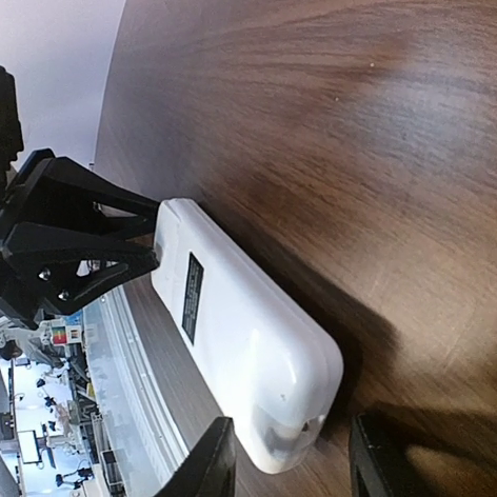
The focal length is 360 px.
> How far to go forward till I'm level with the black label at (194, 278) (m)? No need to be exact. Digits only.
0.06
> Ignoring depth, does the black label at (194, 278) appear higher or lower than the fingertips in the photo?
higher
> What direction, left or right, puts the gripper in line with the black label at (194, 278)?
left
